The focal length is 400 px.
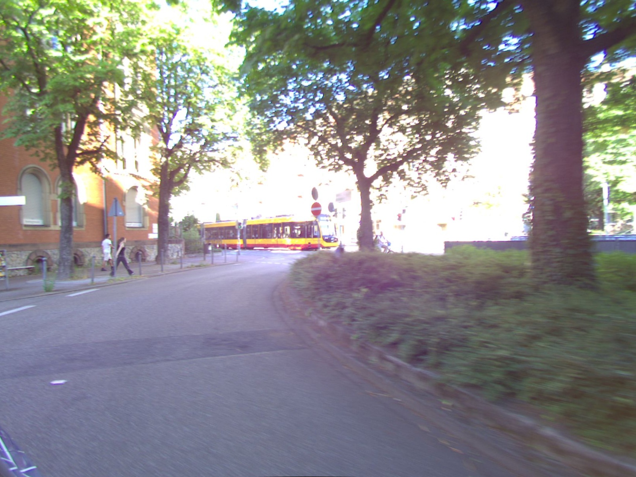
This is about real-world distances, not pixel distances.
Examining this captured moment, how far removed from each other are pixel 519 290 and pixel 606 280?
3.72ft

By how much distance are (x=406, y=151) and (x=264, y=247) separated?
92.7 feet

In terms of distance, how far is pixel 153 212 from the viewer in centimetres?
2512

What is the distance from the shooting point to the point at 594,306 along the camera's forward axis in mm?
3774

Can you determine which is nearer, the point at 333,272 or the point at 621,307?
the point at 621,307

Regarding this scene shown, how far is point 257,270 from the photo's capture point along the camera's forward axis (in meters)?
19.3

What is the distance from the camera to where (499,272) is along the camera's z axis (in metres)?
5.97

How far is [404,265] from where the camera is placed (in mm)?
8024

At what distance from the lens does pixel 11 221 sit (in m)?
16.2

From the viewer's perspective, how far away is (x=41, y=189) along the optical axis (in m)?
18.1

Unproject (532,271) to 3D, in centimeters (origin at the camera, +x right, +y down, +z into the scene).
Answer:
(352, 53, 660)

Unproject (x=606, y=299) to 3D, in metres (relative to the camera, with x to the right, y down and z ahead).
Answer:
(2.78, 0.57, 3.87)

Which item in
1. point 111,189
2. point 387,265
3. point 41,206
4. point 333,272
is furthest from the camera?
point 111,189

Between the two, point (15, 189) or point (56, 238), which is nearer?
point (15, 189)

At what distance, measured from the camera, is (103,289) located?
12.9 metres

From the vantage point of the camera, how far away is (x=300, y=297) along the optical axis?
8.41 m

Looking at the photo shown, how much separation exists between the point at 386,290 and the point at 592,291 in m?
3.04

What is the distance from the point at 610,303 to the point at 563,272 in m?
1.53

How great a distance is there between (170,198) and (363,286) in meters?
18.0

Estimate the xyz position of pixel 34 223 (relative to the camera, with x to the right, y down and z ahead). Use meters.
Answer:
(-12.76, -0.67, 17.61)

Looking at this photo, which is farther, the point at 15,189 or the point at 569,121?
the point at 15,189

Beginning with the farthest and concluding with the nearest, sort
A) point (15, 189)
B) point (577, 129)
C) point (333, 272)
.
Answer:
point (15, 189) → point (333, 272) → point (577, 129)

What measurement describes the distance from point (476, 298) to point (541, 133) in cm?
234
